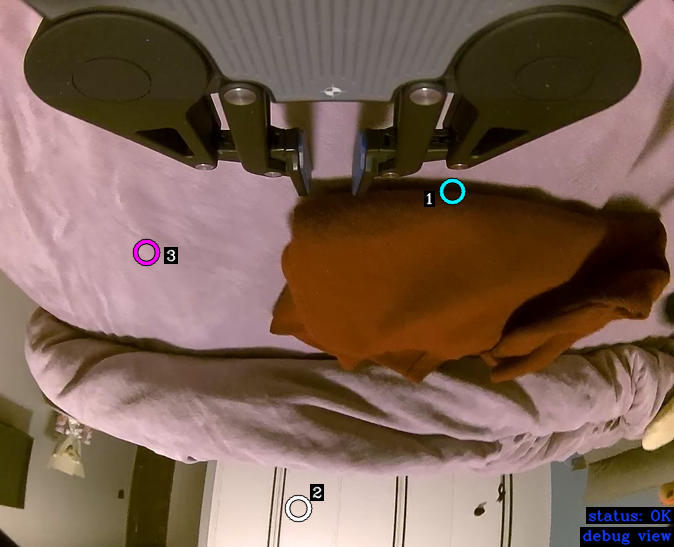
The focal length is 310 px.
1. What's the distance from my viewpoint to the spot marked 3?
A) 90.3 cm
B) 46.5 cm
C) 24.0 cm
C
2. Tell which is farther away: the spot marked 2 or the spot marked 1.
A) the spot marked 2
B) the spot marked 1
A
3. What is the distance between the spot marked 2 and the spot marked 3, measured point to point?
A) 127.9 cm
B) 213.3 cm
B
